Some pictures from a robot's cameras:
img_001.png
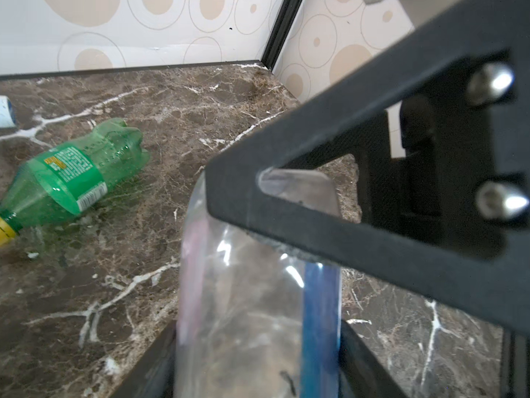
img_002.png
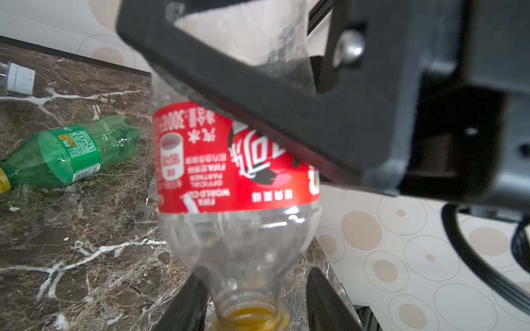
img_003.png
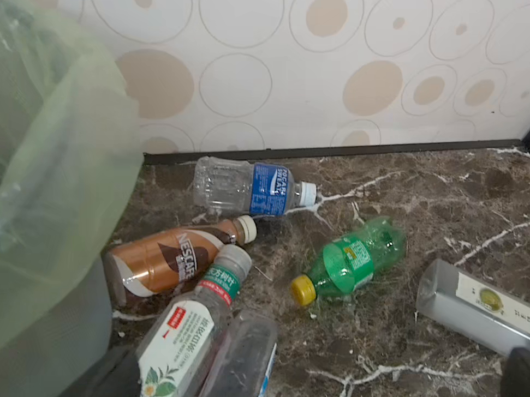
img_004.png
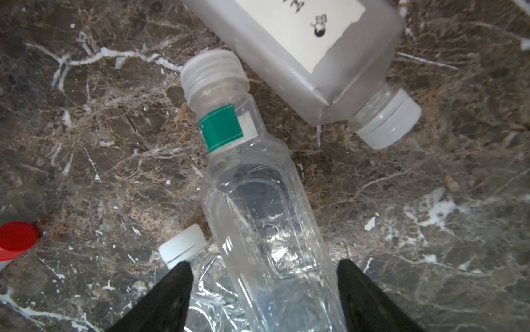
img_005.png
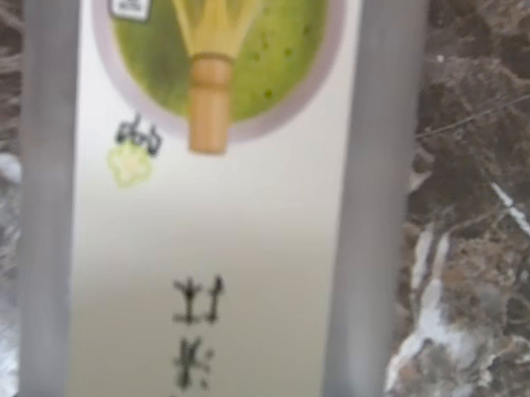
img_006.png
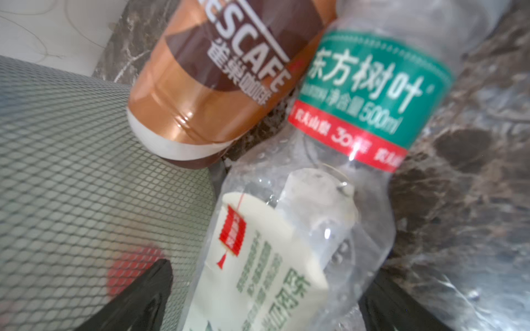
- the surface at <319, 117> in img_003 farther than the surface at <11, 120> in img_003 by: 29.7 cm.
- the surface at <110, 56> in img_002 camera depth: 41.6 cm.
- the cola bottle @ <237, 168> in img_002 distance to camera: 6.3 cm.
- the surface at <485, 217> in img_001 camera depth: 5.1 cm.
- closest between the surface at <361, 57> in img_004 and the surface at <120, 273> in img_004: The surface at <361, 57> in img_004.
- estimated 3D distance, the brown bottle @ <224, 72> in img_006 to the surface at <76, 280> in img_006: 9.5 cm.
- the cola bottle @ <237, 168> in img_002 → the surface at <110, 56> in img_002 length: 51.4 cm.
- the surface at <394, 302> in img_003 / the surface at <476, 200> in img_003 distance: 25.6 cm.
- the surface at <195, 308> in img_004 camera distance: 17.1 cm.
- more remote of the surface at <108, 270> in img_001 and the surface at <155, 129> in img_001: The surface at <155, 129> in img_001.
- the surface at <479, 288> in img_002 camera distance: 49.3 cm.
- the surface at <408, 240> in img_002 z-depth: 55.5 cm.
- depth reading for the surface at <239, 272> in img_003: 42.7 cm.
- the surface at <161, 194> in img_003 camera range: 52.7 cm.
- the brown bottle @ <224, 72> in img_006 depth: 6.8 cm.
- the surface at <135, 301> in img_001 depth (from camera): 23.7 cm.
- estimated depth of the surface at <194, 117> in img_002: 6.4 cm.
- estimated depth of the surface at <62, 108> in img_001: 31.9 cm.
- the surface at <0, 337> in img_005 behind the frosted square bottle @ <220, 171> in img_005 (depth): 5.7 cm.
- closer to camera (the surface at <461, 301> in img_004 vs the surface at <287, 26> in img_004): The surface at <287, 26> in img_004.
